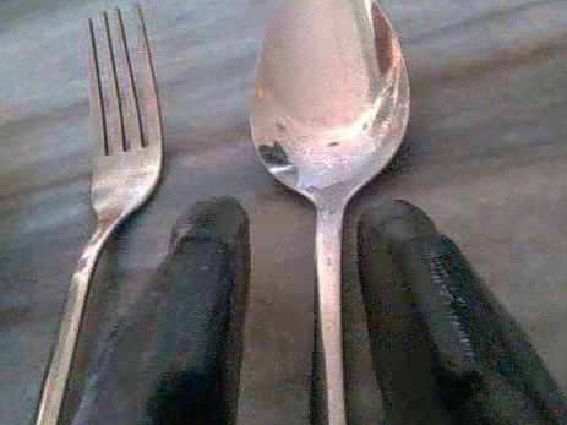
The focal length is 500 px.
The distance between the lens and pixel (405, 103) is 114 mm.
When pixel (552, 156) and pixel (92, 203) are compared by distance to the camera, the closer is pixel (552, 156).
Pixel (518, 139) has a depth from the camera of 108 mm.
Pixel (371, 202) lies at roughly 109 mm from the camera.
Relative to the camera, pixel (330, 369) sits at a depth of 85 mm.
In this image, the depth of pixel (261, 371) is roughly 92 mm.
